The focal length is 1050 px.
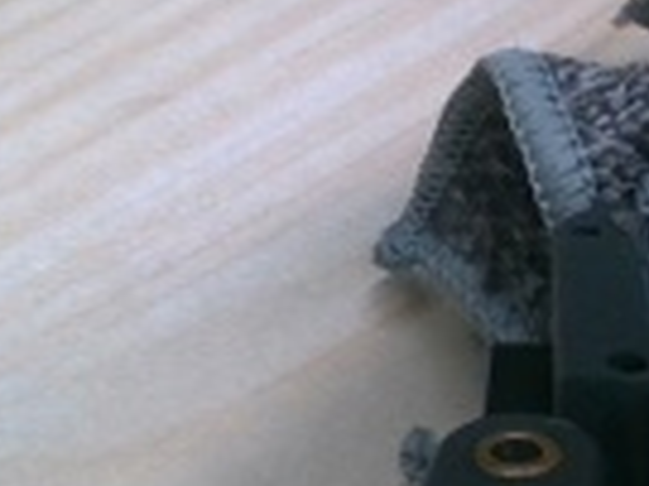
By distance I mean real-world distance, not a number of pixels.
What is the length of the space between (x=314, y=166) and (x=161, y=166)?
0.068 feet

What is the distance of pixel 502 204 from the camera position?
0.417 feet

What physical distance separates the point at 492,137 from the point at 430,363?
0.103 ft

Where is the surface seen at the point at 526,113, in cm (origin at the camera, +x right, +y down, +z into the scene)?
(2.2, -1.4, 11.3)

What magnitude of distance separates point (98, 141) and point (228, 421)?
4.4 centimetres

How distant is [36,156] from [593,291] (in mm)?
89

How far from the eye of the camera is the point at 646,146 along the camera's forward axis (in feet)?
0.37

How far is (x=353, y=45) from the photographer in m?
0.16

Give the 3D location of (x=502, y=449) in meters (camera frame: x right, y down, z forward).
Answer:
(0.013, 0.015, 0.074)

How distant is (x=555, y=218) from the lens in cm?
10.3

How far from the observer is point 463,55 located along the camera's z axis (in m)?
0.16

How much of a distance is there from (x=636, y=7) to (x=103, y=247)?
8.6cm

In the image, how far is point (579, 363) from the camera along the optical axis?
79 millimetres

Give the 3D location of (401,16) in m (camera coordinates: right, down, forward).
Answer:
(0.012, -0.035, 0.165)

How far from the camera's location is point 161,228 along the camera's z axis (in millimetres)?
147

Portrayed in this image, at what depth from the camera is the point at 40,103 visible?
0.507ft

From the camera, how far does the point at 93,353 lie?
0.456 feet

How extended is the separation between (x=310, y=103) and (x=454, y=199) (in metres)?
0.04
